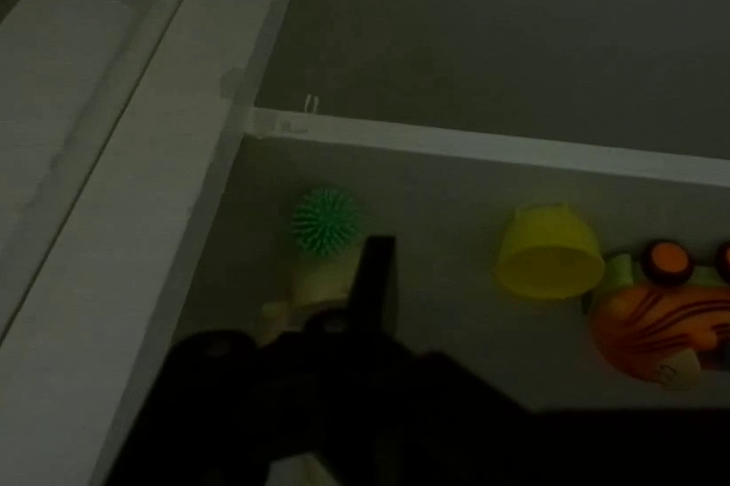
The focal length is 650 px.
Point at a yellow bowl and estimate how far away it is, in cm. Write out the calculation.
Position in the image: (552, 258)
Endpoints: (497, 255), (600, 250)
Span in pixels = √((600 − 497)² + (255 − 250)²) = 103 px
True span ≈ 5.5 cm
Depth = focal length × true span / span in pixels = 650 × 5.5 / 103 = 34.7 cm
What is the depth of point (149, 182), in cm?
26.6
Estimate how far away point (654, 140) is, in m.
0.714
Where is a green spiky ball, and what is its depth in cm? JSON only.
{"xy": [325, 219], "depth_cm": 34.9}
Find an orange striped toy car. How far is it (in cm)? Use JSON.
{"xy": [642, 323], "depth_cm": 36.7}
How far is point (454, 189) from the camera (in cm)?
36.0
